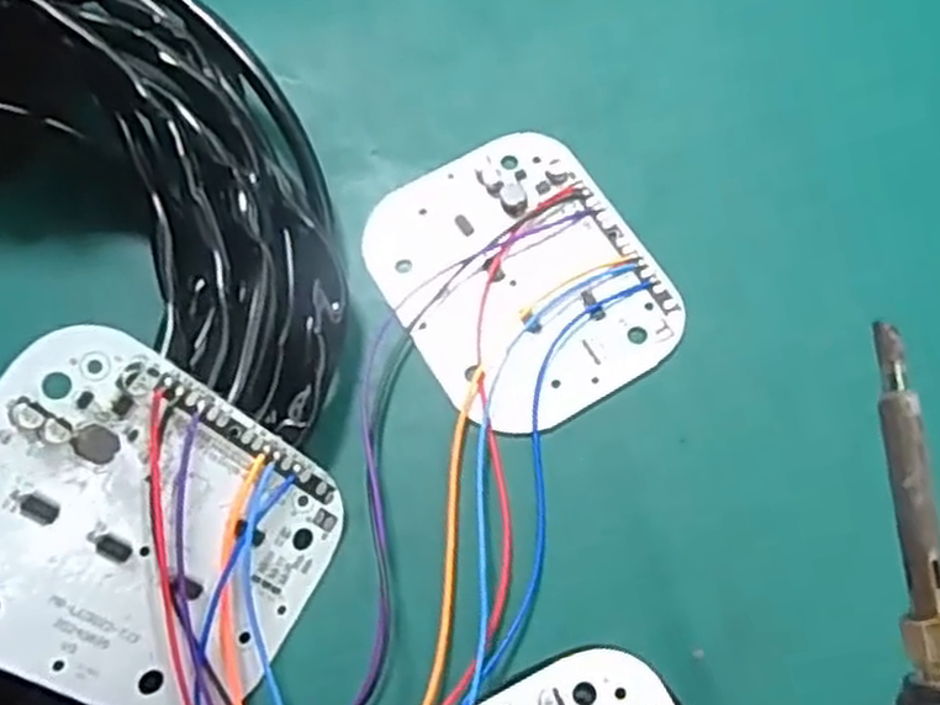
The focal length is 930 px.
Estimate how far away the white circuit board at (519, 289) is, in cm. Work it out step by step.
Edges: (444, 165), (599, 404)
Physical size ≈ 9.7 cm
Apparent size = √((599 − 444)² + (404 − 165)²) = 285 px
Distance from the camera = focal length × physical size / apparent size = 930 × 9.7 / 285 = 31.7 cm
